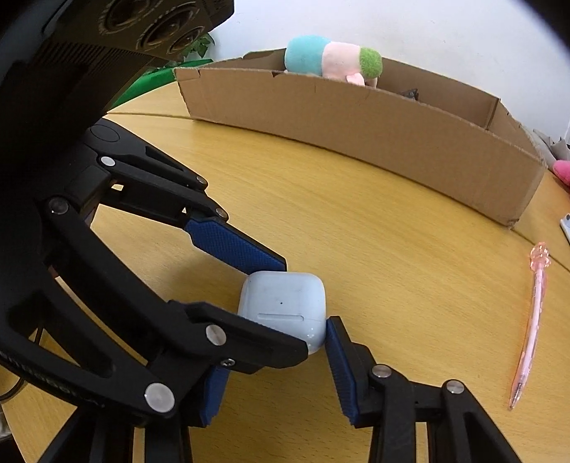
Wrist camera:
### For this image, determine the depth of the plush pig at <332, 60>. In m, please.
0.374

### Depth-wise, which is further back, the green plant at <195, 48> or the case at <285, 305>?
green plant

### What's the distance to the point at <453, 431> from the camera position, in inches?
1.6

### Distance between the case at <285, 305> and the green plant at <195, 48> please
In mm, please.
1440

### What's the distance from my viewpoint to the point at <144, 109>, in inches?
17.9

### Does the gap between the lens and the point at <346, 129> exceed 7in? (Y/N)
Y

